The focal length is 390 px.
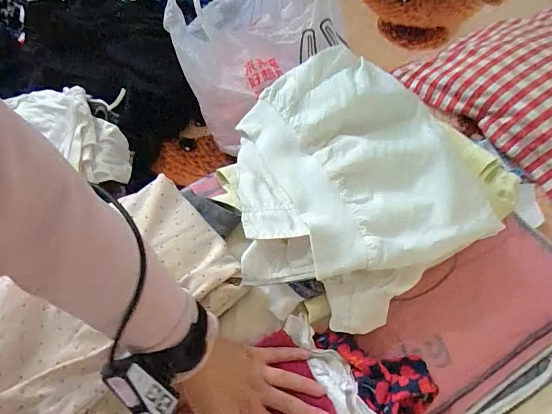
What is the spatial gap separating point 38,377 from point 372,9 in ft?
2.87

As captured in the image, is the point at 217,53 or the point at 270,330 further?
the point at 217,53

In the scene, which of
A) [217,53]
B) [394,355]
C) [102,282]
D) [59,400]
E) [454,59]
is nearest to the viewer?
[102,282]

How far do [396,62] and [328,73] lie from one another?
1.051 ft

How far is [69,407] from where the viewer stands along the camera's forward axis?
15.53 inches

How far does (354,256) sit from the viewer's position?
40.7cm

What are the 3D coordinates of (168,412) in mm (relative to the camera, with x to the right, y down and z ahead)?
(-96, 185, 354)

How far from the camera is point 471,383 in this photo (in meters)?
0.45

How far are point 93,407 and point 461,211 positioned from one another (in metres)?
0.44

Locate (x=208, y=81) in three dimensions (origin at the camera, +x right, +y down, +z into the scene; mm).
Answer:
(-107, -201, 630)

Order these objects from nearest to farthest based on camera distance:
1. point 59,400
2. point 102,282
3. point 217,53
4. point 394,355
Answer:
point 102,282, point 59,400, point 394,355, point 217,53

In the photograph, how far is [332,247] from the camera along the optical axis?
413 millimetres

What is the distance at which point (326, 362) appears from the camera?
1.476 feet

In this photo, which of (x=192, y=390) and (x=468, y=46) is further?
(x=468, y=46)

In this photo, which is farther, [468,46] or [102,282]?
[468,46]

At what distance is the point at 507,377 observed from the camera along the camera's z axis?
0.45 meters

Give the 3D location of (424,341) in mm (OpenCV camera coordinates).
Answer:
(175, 159, 466)

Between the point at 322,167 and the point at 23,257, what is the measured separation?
306 millimetres

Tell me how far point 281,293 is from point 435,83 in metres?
0.49

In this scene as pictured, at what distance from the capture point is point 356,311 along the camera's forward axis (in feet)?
1.40

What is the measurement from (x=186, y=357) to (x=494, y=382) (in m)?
0.35

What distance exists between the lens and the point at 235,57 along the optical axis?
614 mm

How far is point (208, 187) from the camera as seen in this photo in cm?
59.6
